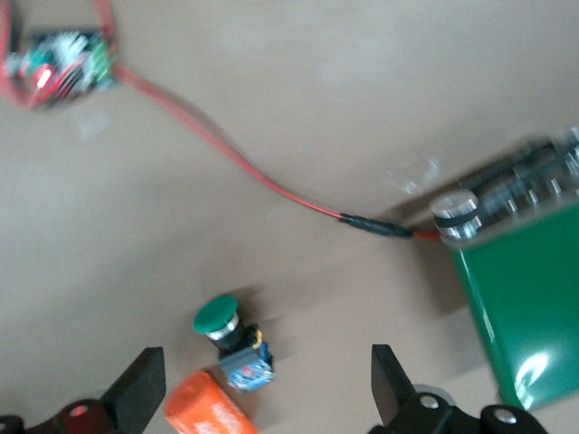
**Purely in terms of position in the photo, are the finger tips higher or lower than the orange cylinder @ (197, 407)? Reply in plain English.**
The finger tips are higher in the photo.

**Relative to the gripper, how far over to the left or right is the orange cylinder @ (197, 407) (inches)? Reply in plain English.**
The lateral move that lines the hand up with the orange cylinder @ (197, 407) is 2.6 inches to the left.

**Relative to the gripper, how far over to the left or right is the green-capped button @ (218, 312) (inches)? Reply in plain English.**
The lateral move that lines the hand up with the green-capped button @ (218, 312) is 1.9 inches to the left.

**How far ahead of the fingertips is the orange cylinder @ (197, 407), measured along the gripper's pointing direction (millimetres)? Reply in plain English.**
The approach-axis offset between the TCP and the orange cylinder @ (197, 407) is 110 millimetres.

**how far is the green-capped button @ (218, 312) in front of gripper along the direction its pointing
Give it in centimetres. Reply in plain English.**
The gripper's remaining advance to be level with the green-capped button @ (218, 312) is 11.2 centimetres.

